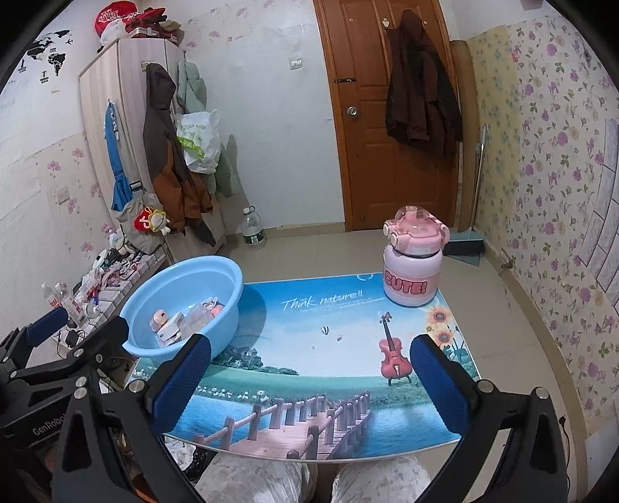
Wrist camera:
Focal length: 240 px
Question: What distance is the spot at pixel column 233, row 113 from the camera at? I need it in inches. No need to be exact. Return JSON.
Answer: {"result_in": 54}

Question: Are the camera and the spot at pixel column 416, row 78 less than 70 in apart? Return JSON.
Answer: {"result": true}

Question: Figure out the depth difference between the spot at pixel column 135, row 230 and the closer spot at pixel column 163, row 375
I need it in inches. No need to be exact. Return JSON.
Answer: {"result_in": 35}

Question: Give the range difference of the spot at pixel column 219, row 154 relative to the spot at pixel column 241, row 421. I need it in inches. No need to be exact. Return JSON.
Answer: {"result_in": 39}

